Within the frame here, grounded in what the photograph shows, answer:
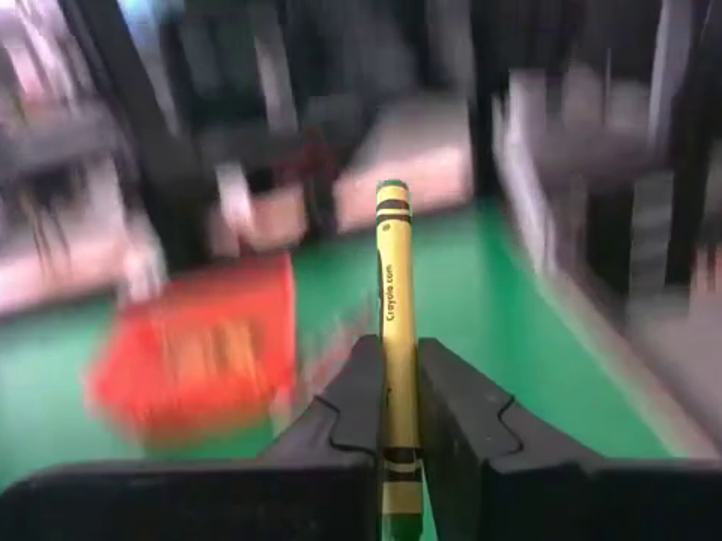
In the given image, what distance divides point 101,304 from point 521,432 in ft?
1.840

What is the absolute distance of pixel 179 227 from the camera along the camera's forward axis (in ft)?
1.759

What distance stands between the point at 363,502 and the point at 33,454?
1.378ft

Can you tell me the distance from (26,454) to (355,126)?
0.399 metres

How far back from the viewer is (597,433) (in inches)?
10.58

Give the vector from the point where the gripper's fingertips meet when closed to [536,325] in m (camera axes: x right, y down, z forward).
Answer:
(0.118, 0.020, 0.244)

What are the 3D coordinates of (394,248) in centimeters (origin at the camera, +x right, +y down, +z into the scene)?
(0.7, -0.5, 10.2)

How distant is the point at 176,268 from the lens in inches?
21.32

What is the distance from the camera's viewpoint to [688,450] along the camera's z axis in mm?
249

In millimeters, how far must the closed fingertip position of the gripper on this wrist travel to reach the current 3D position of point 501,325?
270

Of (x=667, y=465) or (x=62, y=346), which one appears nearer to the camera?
(x=667, y=465)

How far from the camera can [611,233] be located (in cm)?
55.2

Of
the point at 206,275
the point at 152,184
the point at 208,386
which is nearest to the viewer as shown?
the point at 208,386

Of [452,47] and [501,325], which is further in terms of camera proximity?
[452,47]

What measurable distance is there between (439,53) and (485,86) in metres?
0.054

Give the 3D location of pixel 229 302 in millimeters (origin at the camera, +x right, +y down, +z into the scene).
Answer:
(-118, 29, 435)

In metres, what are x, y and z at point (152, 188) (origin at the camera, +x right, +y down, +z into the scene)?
(-0.220, -0.087, 0.512)

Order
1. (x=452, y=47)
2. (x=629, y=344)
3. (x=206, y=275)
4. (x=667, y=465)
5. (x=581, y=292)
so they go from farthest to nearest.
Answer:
(x=206, y=275), (x=452, y=47), (x=581, y=292), (x=629, y=344), (x=667, y=465)

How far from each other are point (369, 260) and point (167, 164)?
0.232m

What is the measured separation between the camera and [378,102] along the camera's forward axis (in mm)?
486

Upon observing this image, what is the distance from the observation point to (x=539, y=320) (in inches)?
14.02

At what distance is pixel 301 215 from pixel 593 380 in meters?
0.338

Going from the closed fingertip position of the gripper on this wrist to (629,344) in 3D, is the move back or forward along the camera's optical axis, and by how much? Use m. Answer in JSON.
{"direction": "forward", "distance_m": 0.208}

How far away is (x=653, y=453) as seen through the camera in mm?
253

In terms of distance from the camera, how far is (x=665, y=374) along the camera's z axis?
0.956ft

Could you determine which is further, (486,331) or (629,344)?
(486,331)

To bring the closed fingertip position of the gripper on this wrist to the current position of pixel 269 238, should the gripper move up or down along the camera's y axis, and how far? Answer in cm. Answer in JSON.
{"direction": "up", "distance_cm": 5.6}
